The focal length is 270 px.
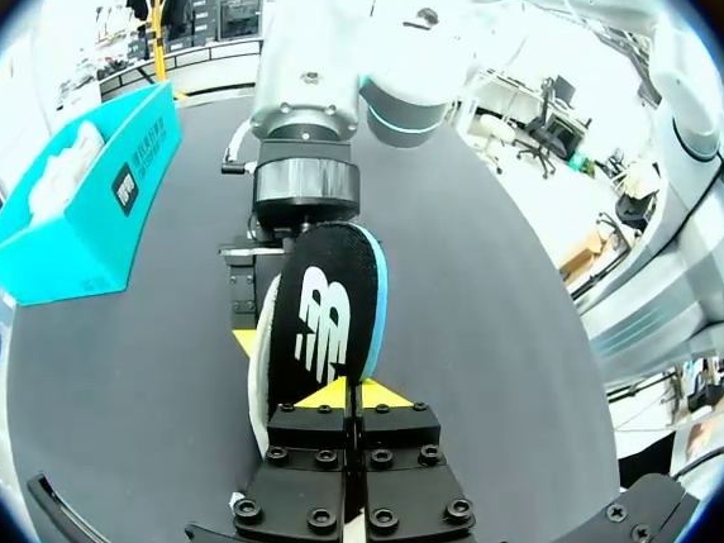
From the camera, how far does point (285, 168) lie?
13.2 cm

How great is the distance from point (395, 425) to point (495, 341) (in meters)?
0.269

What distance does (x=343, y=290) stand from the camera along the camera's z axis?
11.7cm

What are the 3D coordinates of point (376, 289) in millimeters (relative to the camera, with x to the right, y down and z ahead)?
(6, 7, 108)

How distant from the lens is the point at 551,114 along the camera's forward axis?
224.9 cm

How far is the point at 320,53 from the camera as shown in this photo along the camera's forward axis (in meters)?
0.162

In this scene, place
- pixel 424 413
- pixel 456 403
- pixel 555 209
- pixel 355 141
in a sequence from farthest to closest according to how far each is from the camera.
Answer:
1. pixel 555 209
2. pixel 355 141
3. pixel 456 403
4. pixel 424 413

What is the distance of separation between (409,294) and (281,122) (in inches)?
8.81

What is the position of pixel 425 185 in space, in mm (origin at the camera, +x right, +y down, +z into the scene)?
(109, -147, 432)

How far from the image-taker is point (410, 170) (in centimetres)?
45.1

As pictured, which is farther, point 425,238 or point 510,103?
point 510,103

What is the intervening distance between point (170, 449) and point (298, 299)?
0.700 feet

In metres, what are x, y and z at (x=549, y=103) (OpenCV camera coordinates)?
(2.523, -2.255, 2.371)

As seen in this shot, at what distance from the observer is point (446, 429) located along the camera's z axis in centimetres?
22.5

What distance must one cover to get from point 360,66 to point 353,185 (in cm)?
16.6

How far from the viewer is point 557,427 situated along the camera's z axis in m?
0.235

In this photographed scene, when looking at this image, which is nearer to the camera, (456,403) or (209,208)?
(456,403)

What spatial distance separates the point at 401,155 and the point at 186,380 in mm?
491

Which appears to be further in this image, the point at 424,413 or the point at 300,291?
the point at 300,291

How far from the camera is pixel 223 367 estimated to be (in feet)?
0.721

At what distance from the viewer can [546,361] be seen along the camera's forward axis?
0.287 metres

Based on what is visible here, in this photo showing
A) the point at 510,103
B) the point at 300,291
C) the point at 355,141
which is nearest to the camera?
the point at 300,291

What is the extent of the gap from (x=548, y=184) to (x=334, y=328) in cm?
325.7
